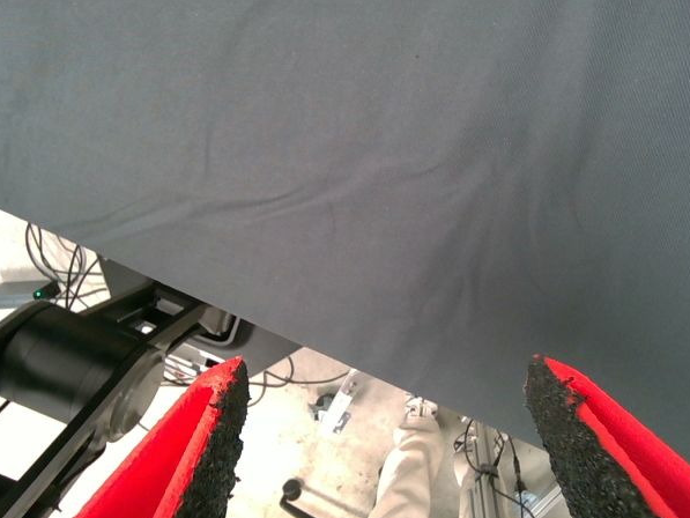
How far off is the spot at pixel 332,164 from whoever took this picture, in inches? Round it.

9 inches.

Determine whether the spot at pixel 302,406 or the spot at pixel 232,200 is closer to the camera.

The spot at pixel 232,200.

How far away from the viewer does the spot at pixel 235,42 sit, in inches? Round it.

9 inches.

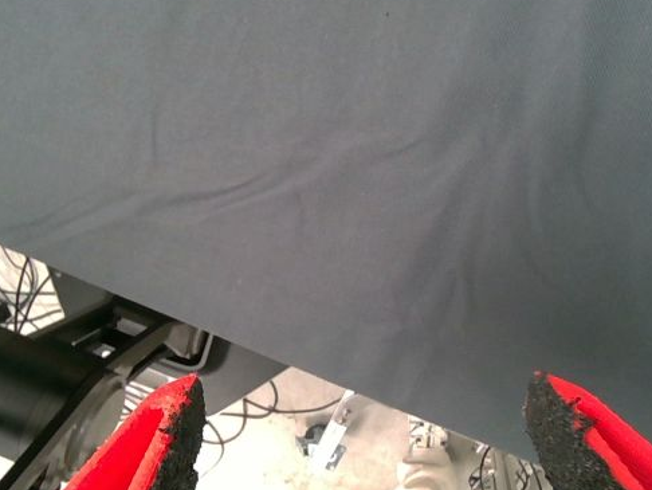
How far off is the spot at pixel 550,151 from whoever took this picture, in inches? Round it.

8 inches.

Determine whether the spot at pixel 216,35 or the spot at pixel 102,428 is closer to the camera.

The spot at pixel 216,35.

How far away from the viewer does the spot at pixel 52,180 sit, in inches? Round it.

10 inches.

